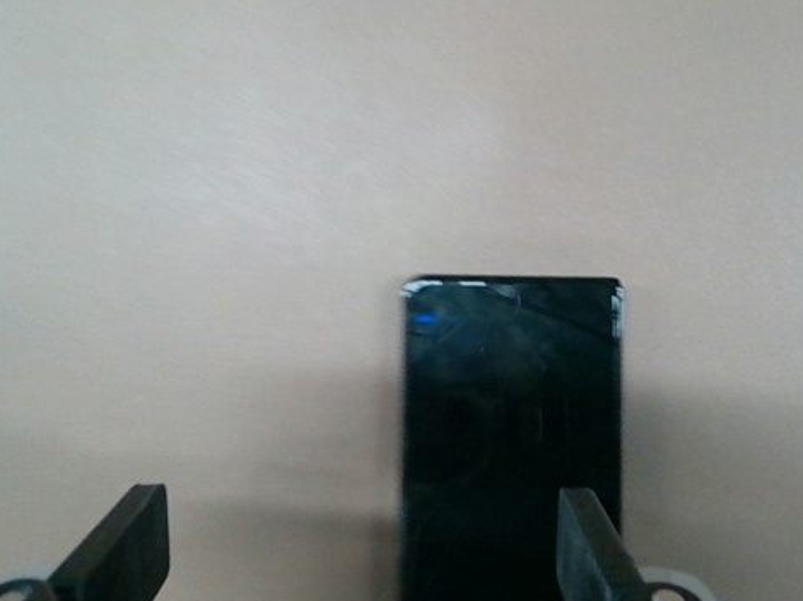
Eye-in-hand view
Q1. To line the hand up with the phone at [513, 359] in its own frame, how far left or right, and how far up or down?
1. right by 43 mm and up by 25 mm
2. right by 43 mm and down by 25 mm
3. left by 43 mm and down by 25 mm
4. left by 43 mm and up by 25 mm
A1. 1. right by 43 mm and up by 25 mm

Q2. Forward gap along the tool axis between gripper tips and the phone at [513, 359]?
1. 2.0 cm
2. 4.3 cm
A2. 2. 4.3 cm

